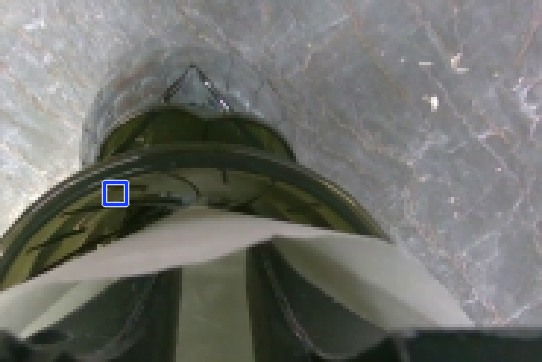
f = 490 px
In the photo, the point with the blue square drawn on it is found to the left of the gripper.
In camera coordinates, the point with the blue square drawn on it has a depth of 10 cm.
